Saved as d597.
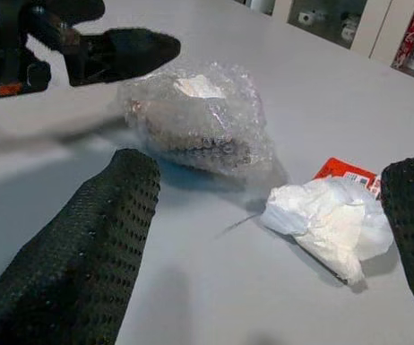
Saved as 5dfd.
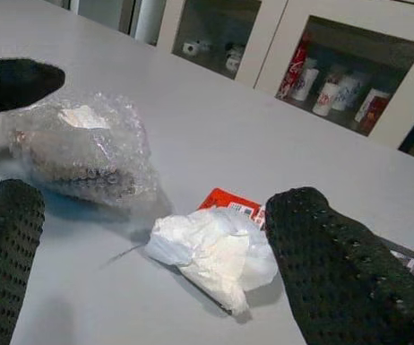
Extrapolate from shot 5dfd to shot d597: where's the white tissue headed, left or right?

Right.

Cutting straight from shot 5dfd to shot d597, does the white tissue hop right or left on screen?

Right.

